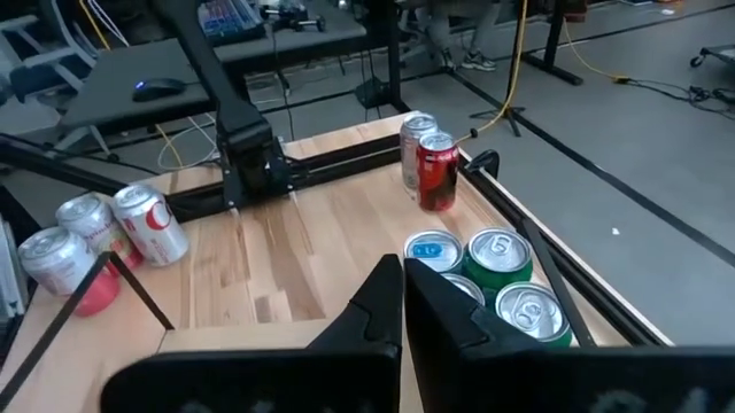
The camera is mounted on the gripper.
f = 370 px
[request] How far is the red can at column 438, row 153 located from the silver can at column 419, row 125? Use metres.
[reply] Around 0.083 metres, point to point.
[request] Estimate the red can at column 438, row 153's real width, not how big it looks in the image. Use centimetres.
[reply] About 6.0 centimetres, judging by the image.
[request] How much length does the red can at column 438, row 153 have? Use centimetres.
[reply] I make the red can at column 438, row 153 about 12.8 centimetres.
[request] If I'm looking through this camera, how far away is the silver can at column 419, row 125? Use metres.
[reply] 0.621 metres.
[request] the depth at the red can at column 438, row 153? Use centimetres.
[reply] The red can at column 438, row 153 sits about 56.3 centimetres away.
